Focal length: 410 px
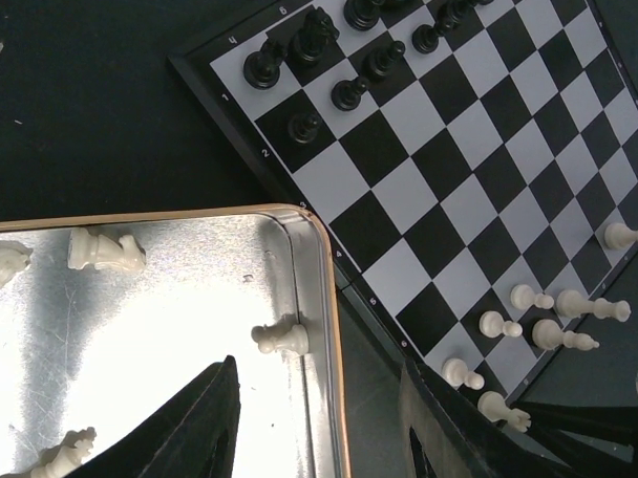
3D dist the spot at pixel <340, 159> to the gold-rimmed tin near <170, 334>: 12.2 centimetres
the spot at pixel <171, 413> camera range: 6.7 centimetres
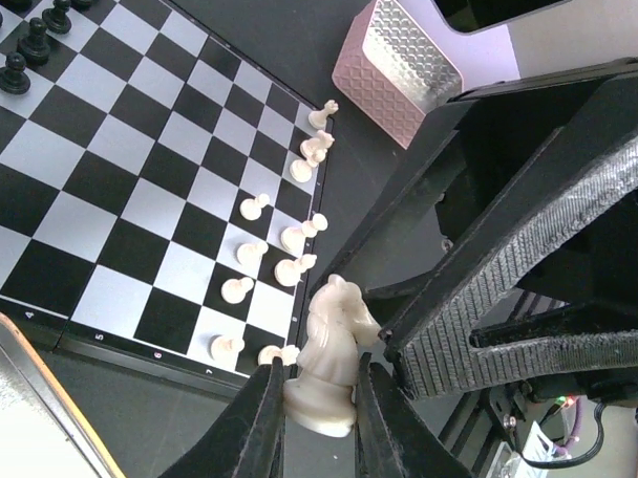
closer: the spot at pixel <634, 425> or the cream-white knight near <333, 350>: The cream-white knight near <333, 350>
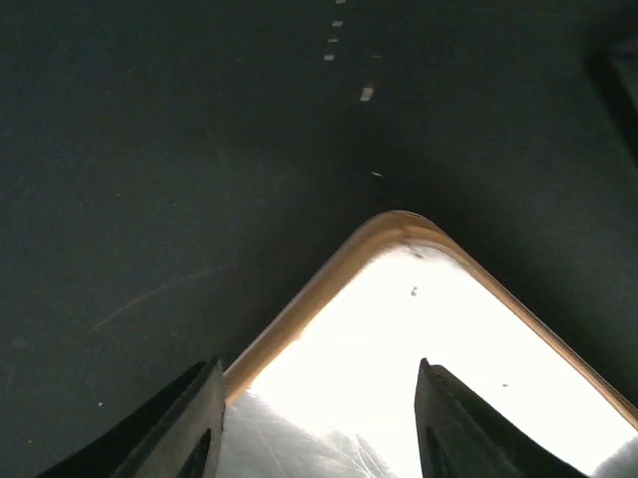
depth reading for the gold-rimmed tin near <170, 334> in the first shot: 19.8 centimetres
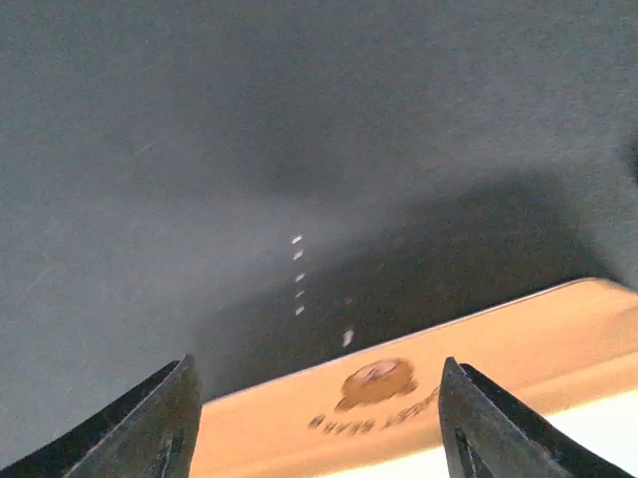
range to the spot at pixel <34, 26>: 14.1 centimetres
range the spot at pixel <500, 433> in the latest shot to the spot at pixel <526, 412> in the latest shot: 0.8 centimetres
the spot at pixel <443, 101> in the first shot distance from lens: 24.1 centimetres
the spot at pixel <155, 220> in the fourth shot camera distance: 15.1 centimetres
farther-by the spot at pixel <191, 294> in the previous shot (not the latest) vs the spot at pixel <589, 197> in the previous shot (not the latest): 2.8 centimetres
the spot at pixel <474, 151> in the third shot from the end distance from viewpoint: 11.7 centimetres
